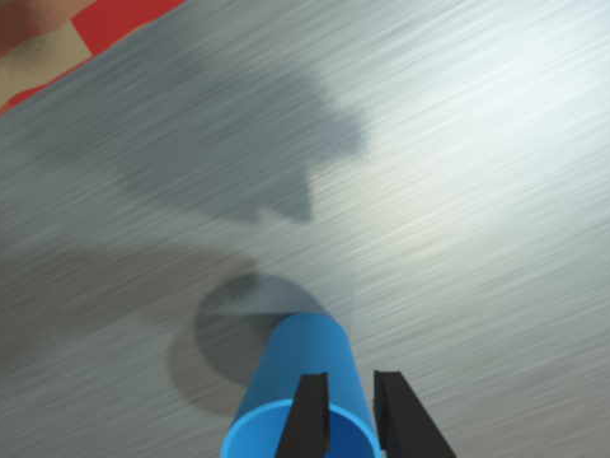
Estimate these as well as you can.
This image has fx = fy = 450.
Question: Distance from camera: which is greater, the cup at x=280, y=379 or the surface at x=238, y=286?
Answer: the surface at x=238, y=286

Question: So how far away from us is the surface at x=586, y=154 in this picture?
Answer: ~24.1 cm

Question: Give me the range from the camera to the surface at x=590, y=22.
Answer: ~21.9 cm

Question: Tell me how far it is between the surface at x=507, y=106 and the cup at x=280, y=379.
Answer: ~18.1 cm

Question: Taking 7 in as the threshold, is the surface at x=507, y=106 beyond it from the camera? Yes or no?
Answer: yes

